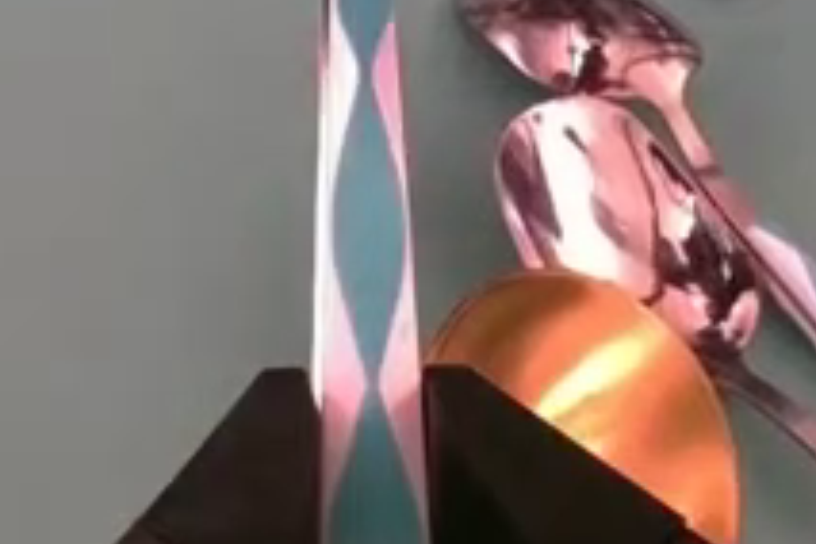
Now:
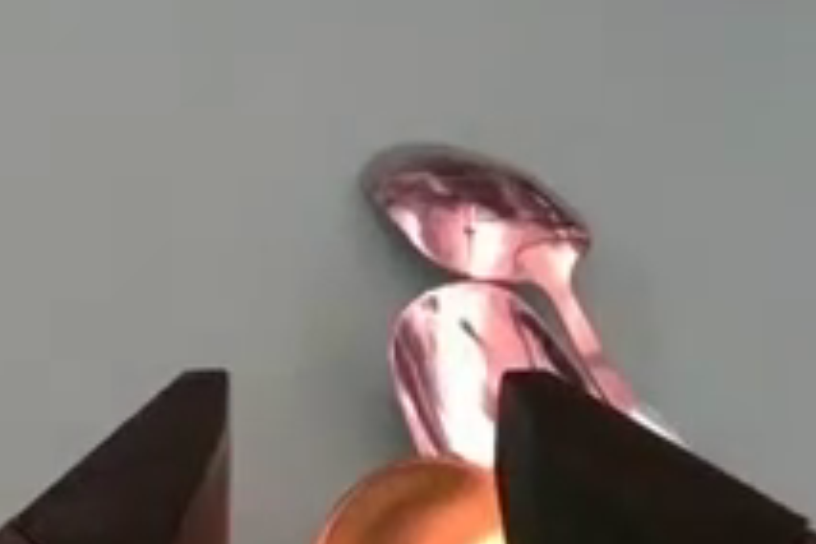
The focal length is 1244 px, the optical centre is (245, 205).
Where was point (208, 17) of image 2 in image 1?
out of view
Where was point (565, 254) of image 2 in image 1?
[674, 70]
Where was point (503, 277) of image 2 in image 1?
[610, 93]
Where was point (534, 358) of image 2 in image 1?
[643, 167]
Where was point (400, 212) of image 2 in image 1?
[497, 34]
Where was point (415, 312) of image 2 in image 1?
[518, 127]
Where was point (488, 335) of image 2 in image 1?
[595, 145]
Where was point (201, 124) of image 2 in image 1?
out of view
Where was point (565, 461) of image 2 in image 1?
on the gripper
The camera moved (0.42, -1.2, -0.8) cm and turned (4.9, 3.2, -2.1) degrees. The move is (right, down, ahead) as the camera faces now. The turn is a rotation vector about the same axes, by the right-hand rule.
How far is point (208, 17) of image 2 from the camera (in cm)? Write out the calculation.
Match in image 1: out of view, so can't triangulate
Estimated depth ~ 28.5 cm
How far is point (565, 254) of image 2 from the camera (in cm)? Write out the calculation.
Match in image 1: (674, 70)
Lens distortion: small
Without the rotation = (674, 70) rotated by (-4.9, -3.2, 2.1) degrees = (598, 192)
Shift in y = 192 - 254 = -62 px
Pixels from centre = 192 - 205 = -13 px
Depth = (focal length * move down - pixels from centre * move ahead) / shift = (1244 * (-1.2) - (-13) * (-0.8)) / (-62) = (-1492.8 - 10.4) / (-62) = -1503.2 / (-62) = 24.2 cm
